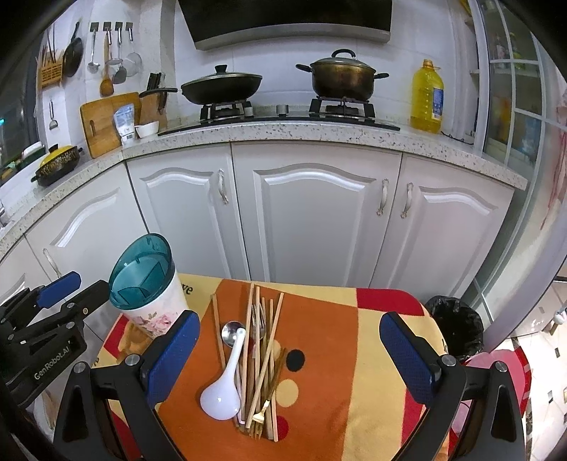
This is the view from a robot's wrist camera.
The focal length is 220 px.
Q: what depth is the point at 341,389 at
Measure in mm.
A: 250
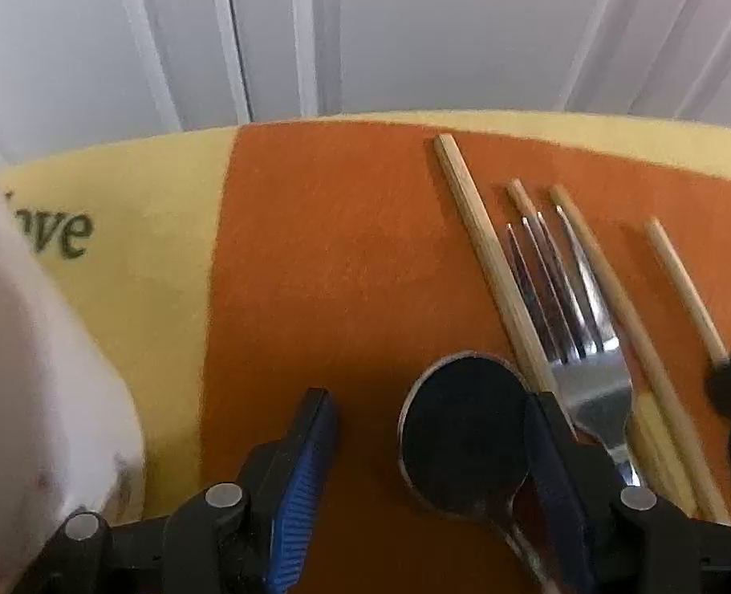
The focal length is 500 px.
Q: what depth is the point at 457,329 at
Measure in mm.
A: 139
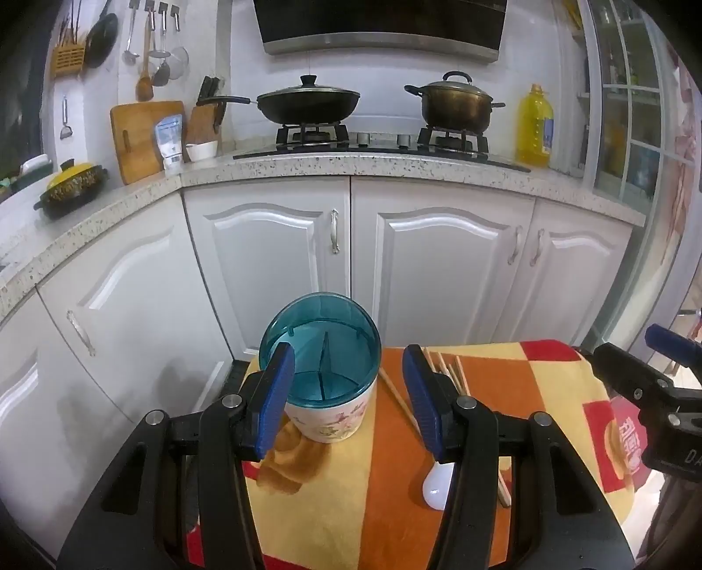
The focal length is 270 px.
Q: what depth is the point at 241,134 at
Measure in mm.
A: 999
